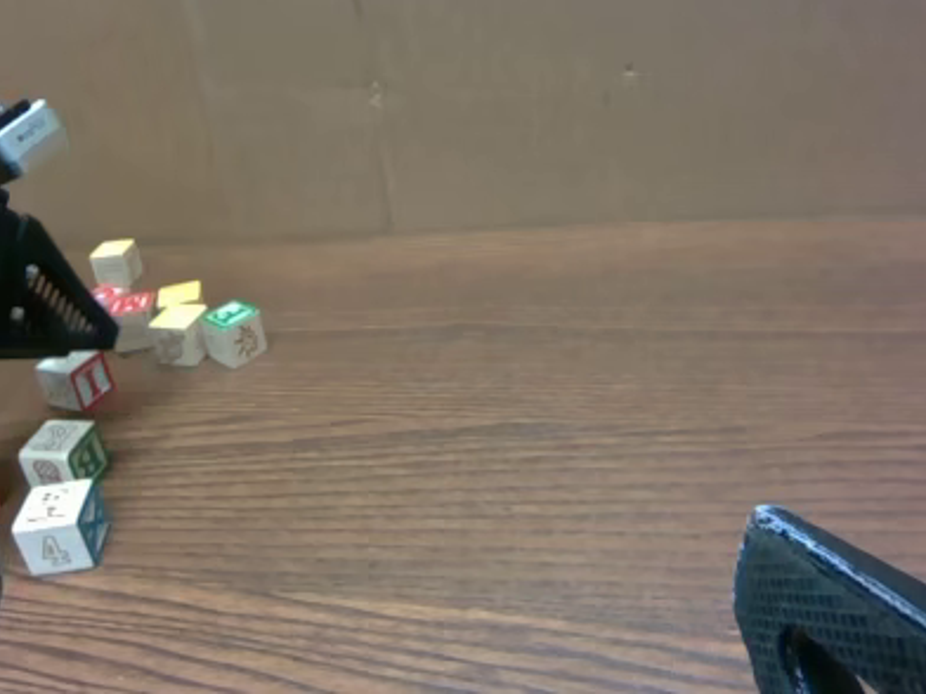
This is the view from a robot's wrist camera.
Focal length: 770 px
quick one: gripper goes right, does it move toward the block at (x=62, y=525)? (yes/no)
Answer:
no
with the cube at (x=62, y=456) stationary, does the gripper need to move left to line up with it? (yes/no)
Answer:
yes
Does a 20in forward stroke of the gripper carry the fingertips past the cube at (x=62, y=456)? (yes/no)
Answer:
yes
